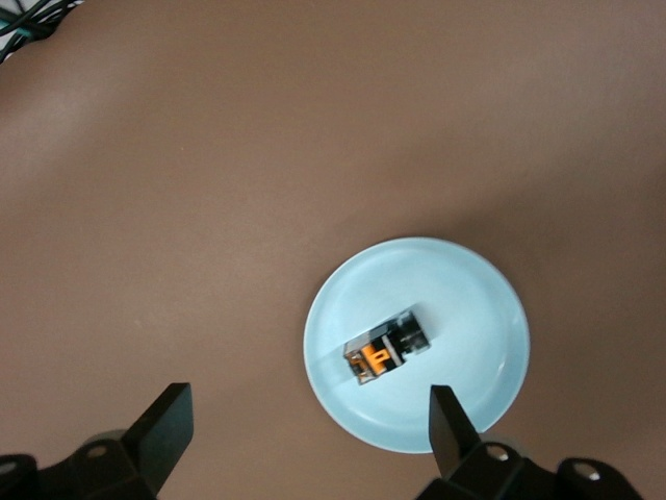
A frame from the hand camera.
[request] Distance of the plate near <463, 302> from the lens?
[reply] About 33.9cm.
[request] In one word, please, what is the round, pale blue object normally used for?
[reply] Serving
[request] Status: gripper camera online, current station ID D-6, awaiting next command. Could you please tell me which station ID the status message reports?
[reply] The reported station ID is D-6.
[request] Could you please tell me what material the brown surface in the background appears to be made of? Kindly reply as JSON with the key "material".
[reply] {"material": "leather or faux leather"}
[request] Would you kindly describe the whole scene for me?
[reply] A light blue plate rests on a smooth brown surface, with a small black, orange and clear component lying on it. Two black gripper fingers reach in from the bottom of the view, and some dark cables are visible in the top left corner.
